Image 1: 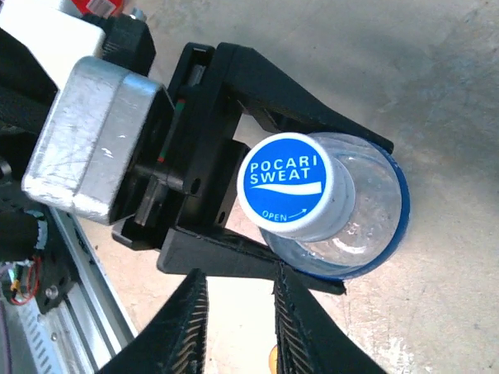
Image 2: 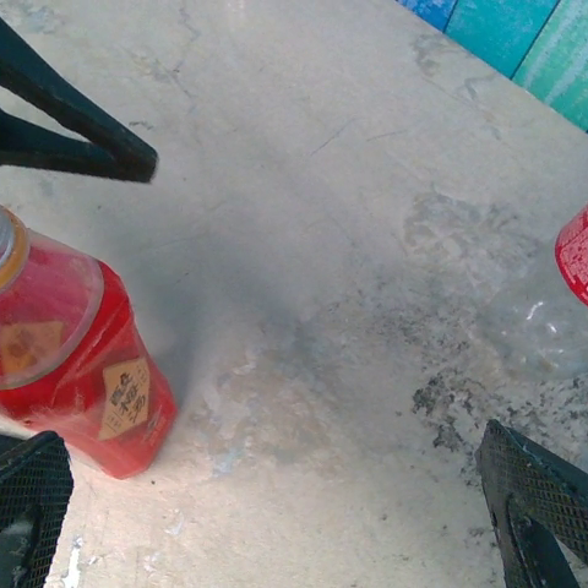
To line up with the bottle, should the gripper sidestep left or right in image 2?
left
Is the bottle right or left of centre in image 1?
right
